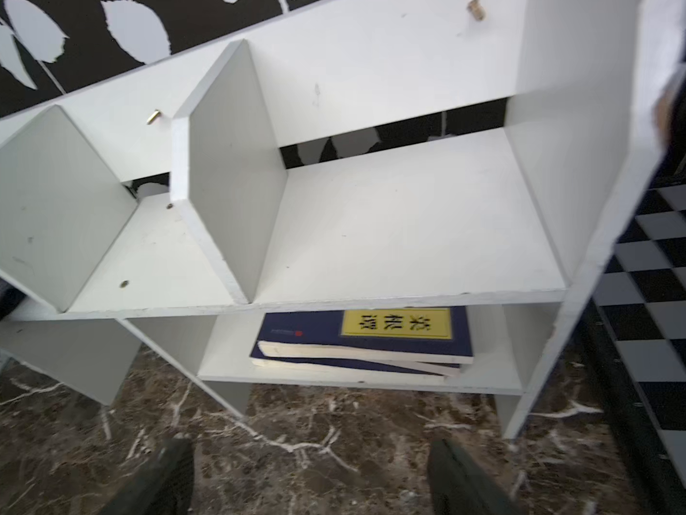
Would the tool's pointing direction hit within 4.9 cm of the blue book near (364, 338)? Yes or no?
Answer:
no
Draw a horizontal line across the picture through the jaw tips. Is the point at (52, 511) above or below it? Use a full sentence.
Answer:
The point at (52, 511) appears below the jaw tips in the picture.
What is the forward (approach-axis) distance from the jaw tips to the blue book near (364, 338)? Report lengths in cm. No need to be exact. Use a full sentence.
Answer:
Only counting the approach direction, the blue book near (364, 338) is forward of the fingertip plane by 17 cm.
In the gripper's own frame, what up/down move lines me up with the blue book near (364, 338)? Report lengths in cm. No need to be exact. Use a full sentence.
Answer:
The gripper's vertical error to the blue book near (364, 338), expressed in its own frame, is 10 cm down.
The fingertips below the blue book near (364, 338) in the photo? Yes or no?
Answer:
Yes.
